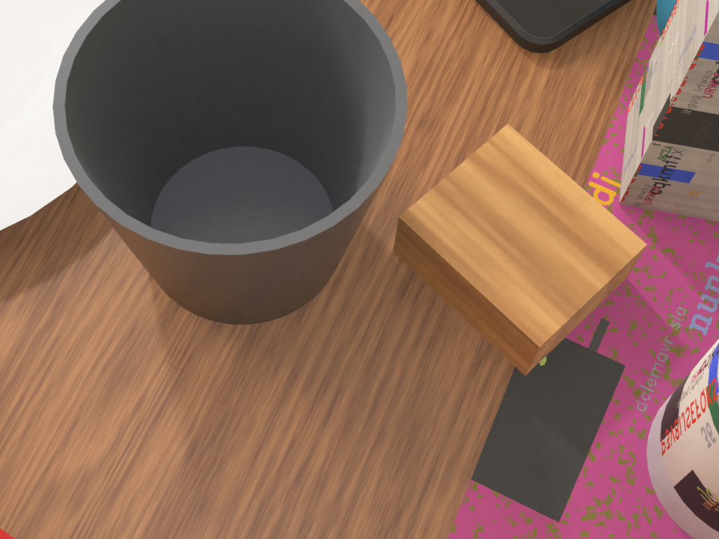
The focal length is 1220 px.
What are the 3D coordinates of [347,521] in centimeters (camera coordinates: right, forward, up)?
(-0.3, 34.3, -7.1)

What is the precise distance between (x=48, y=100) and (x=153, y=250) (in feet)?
0.363

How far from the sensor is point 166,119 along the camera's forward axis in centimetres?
36.4

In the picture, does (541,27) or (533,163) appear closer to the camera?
(533,163)

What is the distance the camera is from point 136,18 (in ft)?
1.078

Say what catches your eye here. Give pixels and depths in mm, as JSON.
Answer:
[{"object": "block", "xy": [516, 248], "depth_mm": 355}]

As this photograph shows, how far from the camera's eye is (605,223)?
36.0 cm

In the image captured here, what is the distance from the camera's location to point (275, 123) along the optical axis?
14.84 inches

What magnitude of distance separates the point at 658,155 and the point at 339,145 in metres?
0.095

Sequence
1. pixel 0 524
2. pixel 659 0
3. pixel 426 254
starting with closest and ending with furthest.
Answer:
pixel 0 524
pixel 426 254
pixel 659 0

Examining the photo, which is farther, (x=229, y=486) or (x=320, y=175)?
(x=320, y=175)

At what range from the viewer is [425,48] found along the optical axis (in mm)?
412

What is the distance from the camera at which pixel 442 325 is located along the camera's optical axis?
0.370m

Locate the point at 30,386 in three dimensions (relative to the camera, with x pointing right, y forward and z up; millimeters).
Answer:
(-96, 356, -34)

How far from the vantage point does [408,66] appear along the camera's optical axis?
0.409 m

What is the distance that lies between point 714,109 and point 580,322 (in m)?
0.077

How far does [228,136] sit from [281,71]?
0.035m

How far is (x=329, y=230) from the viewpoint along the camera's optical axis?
0.976ft
